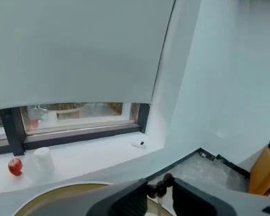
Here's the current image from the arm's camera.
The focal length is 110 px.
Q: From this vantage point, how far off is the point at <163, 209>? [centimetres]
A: about 25.4 centimetres
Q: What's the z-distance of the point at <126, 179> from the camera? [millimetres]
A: about 623 millimetres
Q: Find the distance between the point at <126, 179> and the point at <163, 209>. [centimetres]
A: about 42.0 centimetres
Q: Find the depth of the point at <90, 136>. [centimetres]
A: about 72.9 centimetres
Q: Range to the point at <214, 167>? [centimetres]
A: about 98.8 centimetres
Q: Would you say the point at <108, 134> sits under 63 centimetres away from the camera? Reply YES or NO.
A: NO
